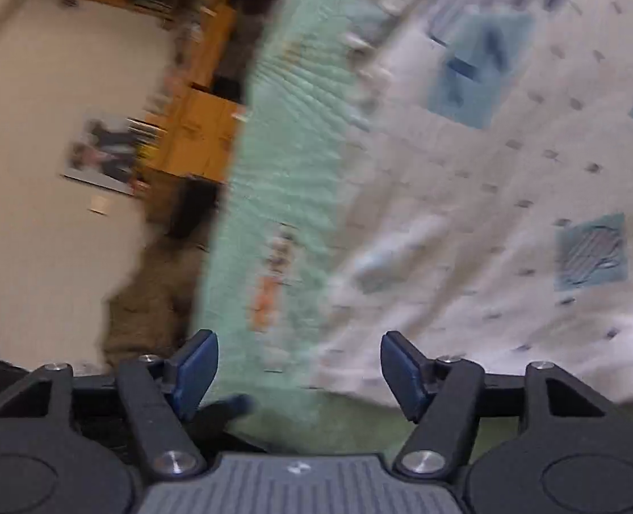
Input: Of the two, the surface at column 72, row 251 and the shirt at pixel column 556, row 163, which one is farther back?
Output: the surface at column 72, row 251
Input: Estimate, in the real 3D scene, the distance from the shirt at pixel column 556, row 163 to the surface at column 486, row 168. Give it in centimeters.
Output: 3.1 centimeters
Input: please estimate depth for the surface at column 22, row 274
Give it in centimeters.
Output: 155.4 centimeters
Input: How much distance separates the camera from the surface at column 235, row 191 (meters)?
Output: 0.425 meters
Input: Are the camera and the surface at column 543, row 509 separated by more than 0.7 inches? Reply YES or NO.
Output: YES
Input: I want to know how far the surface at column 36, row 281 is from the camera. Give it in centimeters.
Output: 158.6 centimeters
